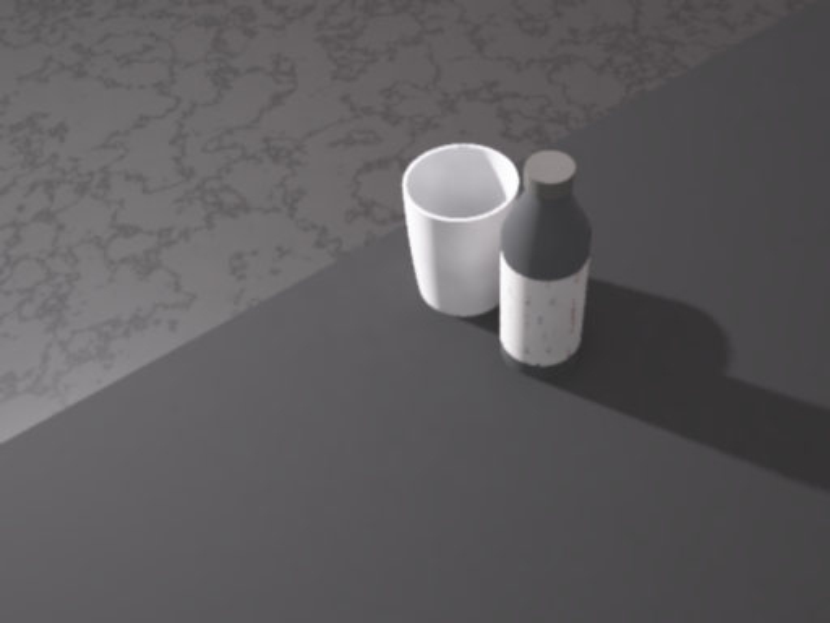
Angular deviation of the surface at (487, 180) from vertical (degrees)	1
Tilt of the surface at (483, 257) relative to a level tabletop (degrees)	88
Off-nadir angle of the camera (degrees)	41
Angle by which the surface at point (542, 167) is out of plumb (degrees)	90
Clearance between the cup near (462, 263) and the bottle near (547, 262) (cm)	2
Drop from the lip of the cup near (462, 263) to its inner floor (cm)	10
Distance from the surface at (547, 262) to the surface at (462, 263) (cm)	10
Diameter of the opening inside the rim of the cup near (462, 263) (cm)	8
